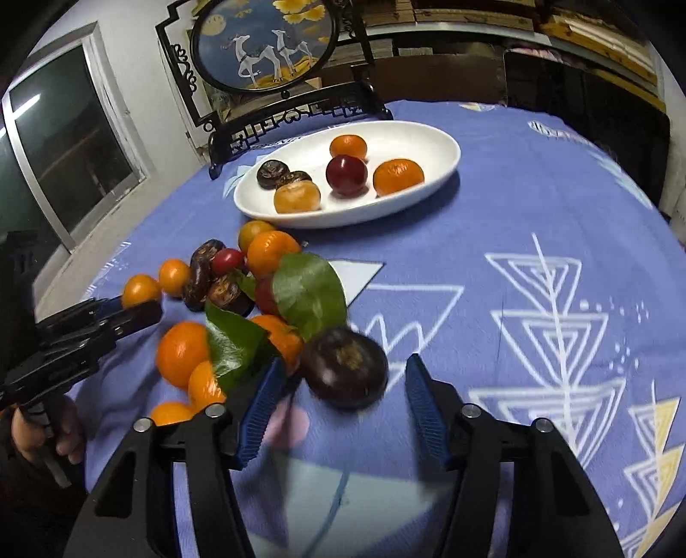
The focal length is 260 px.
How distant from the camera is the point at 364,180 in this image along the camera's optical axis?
0.782 feet

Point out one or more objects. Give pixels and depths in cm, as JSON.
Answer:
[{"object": "dark purple plum", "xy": [344, 368], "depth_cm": 11.6}]

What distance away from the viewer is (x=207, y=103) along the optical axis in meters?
1.132

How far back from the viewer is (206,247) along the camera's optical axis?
231 millimetres

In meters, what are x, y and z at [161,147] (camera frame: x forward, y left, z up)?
(1.006, 0.989, 0.782)

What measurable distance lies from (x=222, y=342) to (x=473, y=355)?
0.429ft

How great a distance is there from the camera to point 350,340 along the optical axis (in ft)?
0.419

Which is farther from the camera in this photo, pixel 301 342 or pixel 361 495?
pixel 301 342

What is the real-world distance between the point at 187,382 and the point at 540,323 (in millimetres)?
217

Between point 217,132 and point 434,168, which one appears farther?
point 217,132

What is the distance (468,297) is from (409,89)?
121.7 cm

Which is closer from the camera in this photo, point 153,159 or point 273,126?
point 273,126

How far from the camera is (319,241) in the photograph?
8.94 inches

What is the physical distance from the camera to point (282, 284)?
0.146 meters

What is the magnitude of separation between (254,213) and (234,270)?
0.055m

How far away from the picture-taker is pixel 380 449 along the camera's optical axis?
111 millimetres

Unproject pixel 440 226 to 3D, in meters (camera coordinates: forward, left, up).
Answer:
(0.207, -0.079, 0.055)

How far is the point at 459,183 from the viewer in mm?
245
